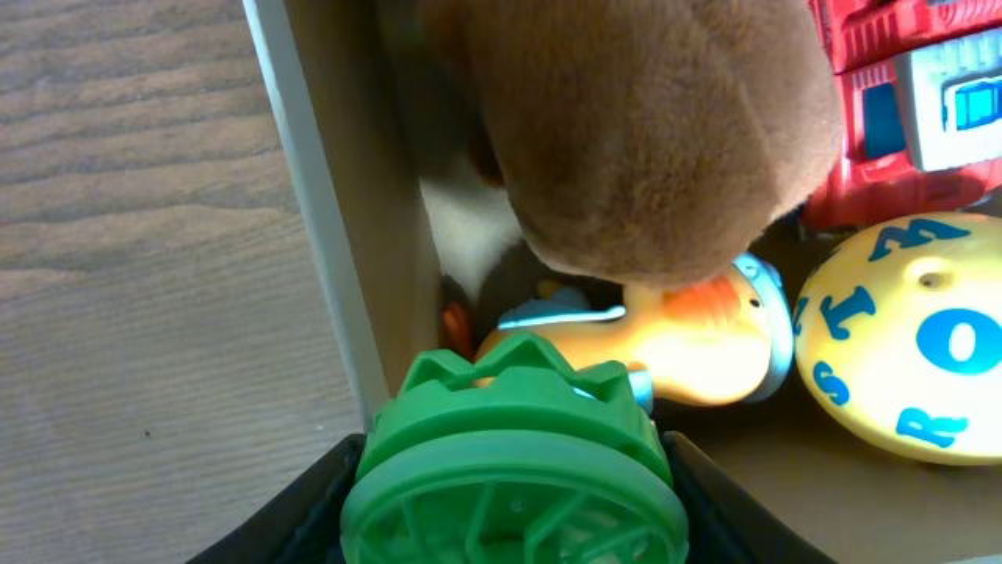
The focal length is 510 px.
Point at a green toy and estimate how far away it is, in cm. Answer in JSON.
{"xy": [517, 475], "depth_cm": 6.8}
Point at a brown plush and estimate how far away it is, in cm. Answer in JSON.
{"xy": [655, 101], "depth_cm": 10.6}
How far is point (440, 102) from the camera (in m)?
0.184
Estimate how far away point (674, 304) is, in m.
0.145
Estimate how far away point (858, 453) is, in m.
0.152
